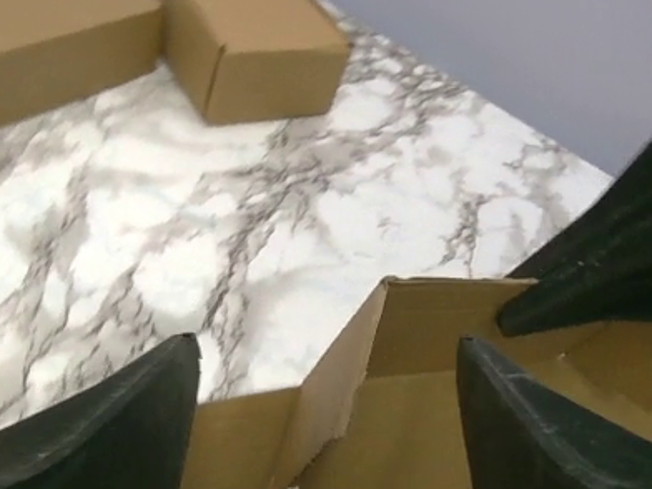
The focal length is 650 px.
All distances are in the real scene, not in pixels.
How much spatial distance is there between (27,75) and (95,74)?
0.052 m

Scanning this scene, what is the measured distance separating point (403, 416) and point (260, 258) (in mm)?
207

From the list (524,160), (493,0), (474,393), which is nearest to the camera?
(474,393)

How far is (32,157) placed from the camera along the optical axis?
39.4cm

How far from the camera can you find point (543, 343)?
219 millimetres

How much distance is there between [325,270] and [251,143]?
118 mm

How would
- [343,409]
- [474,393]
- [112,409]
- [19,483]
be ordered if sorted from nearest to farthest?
[19,483], [112,409], [474,393], [343,409]

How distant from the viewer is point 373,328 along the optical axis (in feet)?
0.507

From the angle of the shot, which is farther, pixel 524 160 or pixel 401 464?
pixel 524 160

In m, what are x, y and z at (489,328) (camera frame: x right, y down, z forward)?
(0.049, 0.025, 0.191)

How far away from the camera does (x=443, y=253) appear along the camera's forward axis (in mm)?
463

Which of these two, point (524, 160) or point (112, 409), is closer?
point (112, 409)

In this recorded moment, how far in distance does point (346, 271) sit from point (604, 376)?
201mm

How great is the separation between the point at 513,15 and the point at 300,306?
0.409 metres

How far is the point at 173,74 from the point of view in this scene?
48.8 centimetres

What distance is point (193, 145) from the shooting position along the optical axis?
1.472 feet

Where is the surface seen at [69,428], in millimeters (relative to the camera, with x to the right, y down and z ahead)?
(-36, 26, 92)

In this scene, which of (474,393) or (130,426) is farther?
(474,393)

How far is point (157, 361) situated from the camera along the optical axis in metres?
0.126

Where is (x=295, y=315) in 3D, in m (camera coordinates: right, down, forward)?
(-0.018, 0.041, 0.379)

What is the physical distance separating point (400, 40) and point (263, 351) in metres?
0.452

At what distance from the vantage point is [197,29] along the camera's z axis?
1.468 feet

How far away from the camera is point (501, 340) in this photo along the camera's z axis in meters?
0.200
